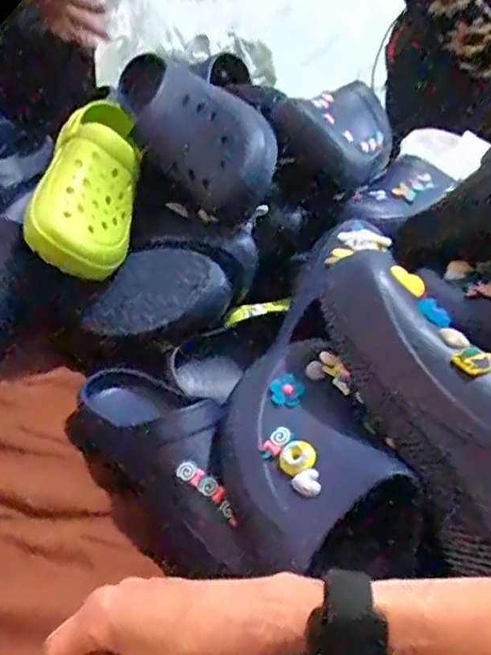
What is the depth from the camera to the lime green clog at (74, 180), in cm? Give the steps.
Opposite edges: (99, 99), (74, 276)
Real span across the line of sight ≈ 20.2 cm
Span in pixels = sqrt((99 - 74)^2 + (276 - 99)^2) = 179 px
Focal length ≈ 640 px
Distance = focal length * real span / span in pixels = 640 * 20.2 / 179 = 72.2 cm
